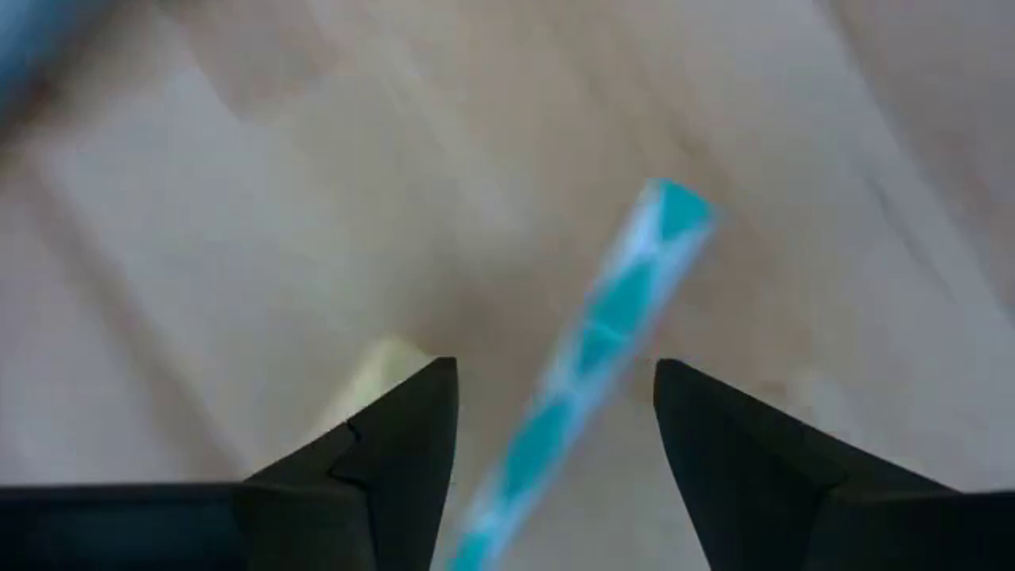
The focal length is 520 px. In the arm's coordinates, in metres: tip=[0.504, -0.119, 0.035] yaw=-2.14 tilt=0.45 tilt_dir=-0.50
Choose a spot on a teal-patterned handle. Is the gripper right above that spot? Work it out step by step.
Teal-patterned handle: at (595, 357)
Where the gripper would land: (557, 376)
Gap right in the image ≈ 0.009 m
Gap up in the image ≈ 0.005 m
Image right, in the arm's axes = (cos(yaw), sin(yaw)) = (cos(-2.14), sin(-2.14)) = (-0.539, -0.842)
Image up, in the arm's axes = (-sin(yaw), cos(yaw)) = (0.842, -0.539)
Move = gap right × image right + gap up × image up = 0.009 × (-0.539, -0.842) + 0.005 × (0.842, -0.539) = (-0.001, -0.010) m
Target = tip + move = (0.504, -0.119) + (-0.001, -0.010) = (0.503, -0.129) m
Length of the move = √((-0.001)² + (-0.010)²) = 0.010 m
Lined up (within 0.02 m)? 0.010 < 0.02, so yes
